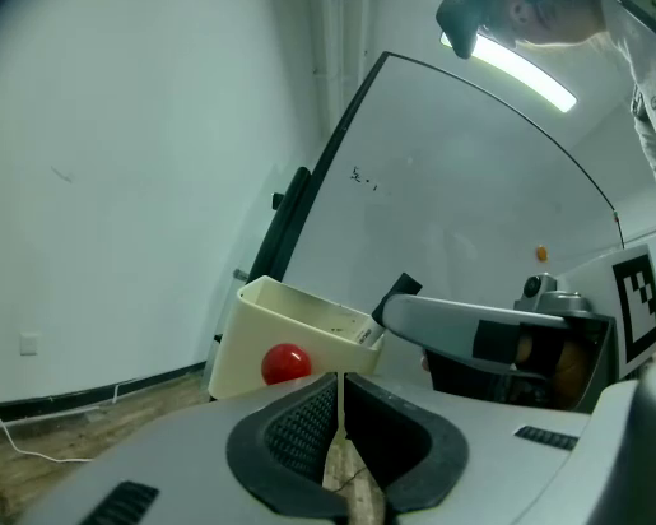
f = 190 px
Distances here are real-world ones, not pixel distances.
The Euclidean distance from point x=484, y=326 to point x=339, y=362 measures 9.1cm.
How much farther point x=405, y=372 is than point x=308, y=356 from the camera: 8.7cm.
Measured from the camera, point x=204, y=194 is 118.9cm away.
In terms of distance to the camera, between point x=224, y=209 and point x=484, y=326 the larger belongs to point x=224, y=209.
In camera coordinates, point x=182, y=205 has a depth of 105.4cm.
